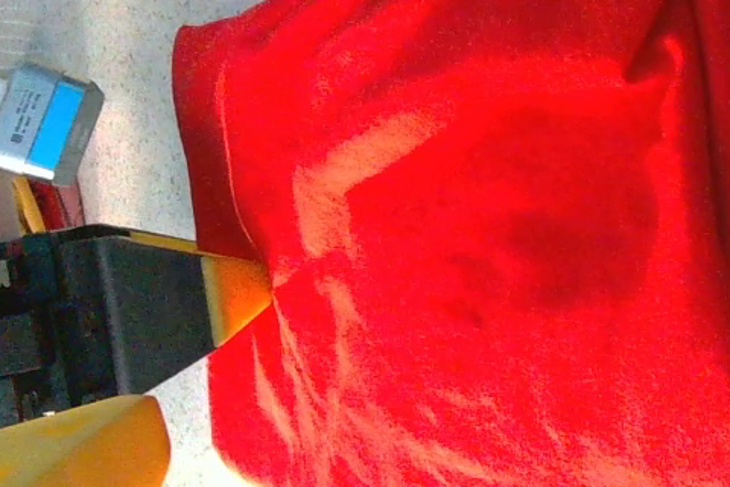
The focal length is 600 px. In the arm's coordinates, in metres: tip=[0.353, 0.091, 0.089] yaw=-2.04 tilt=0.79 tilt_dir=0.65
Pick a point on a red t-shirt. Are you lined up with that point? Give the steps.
Red t-shirt: pixel (542, 212)
Where the gripper would land if lowered straight down: (644, 318)
Error right in the image ≈ -0.029 m
Error up in the image ≈ 0.022 m
Image right, in the arm's axes = (cos(yaw), sin(yaw)) = (cos(-2.04), sin(-2.04)) = (-0.452, -0.892)
Image up, in the arm's axes = (-sin(yaw), cos(yaw)) = (0.892, -0.452)
Move = error right × image right + error up × image up = -0.029 × (-0.452, -0.892) + 0.022 × (0.892, -0.452) = (0.033, 0.016) m
New position = tip + move = (0.353, 0.091) + (0.033, 0.016) = (0.386, 0.107) m
Length of the move = √(0.033² + 0.016²) = 0.037 m
Lined up (within 0.02 m)? 0.037 ≥ 0.02, so no
